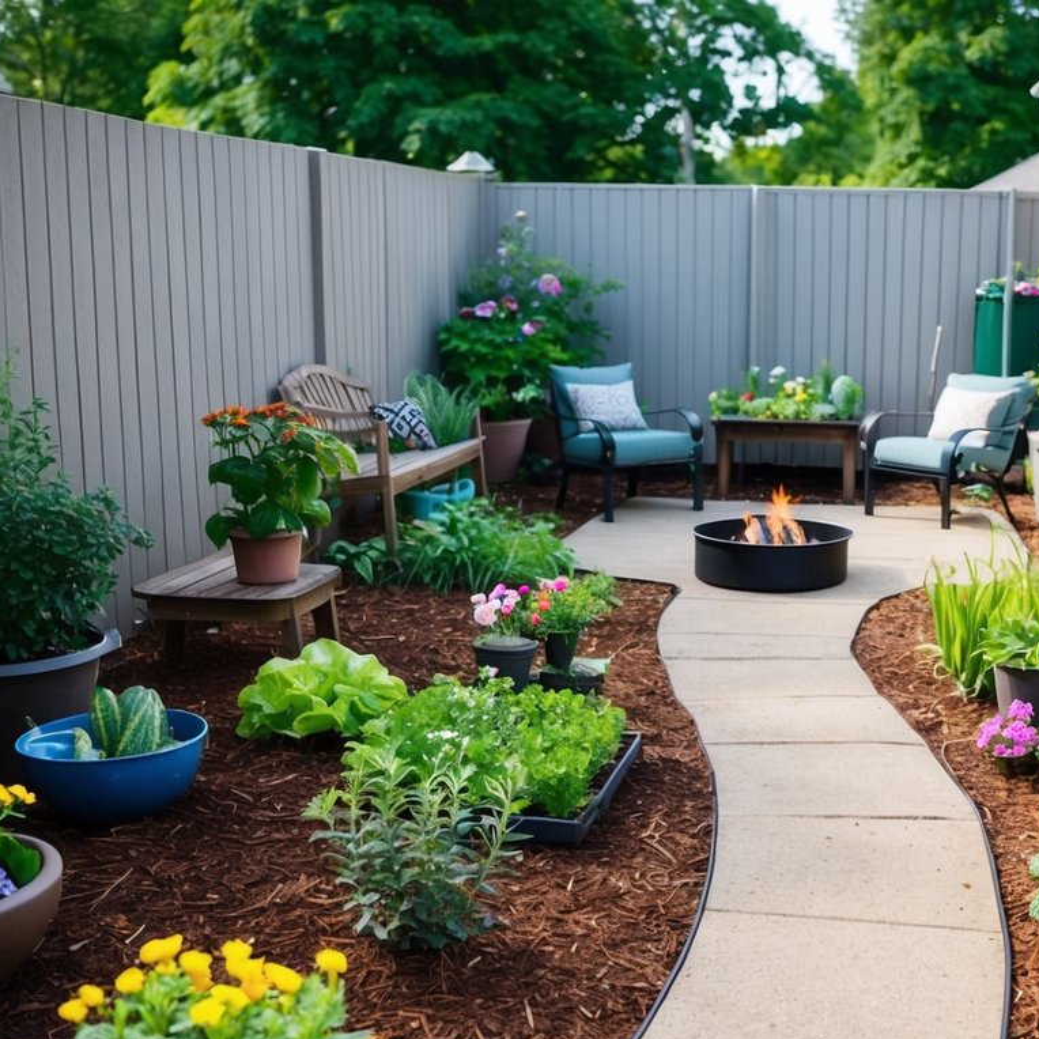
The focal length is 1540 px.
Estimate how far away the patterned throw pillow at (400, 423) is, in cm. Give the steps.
Edge pixels: (371, 408), (436, 448)
Physical span: about 39.5 cm
Apparent span = sqrt((436 - 371)^2 + (448 - 408)^2) = 76 px
Distance = focal length * physical span / apparent span = 1540 * 39.5 / 76 = 800.4 cm
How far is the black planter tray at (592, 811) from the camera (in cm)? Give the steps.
Edge pixels: (512, 837), (641, 738)
Physical span: about 40.5 cm
Apparent span = sqrt((641 - 512)^2 + (837 - 738)^2) = 163 px
Distance = focal length * physical span / apparent span = 1540 * 40.5 / 163 = 382.6 cm
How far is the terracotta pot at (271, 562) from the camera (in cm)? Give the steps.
Edge pixels: (232, 554), (302, 554)
Physical span: about 24.3 cm
Apparent span = 302 - 232 = 70 px
Distance = focal length * physical span / apparent span = 1540 * 24.3 / 70 = 534.6 cm
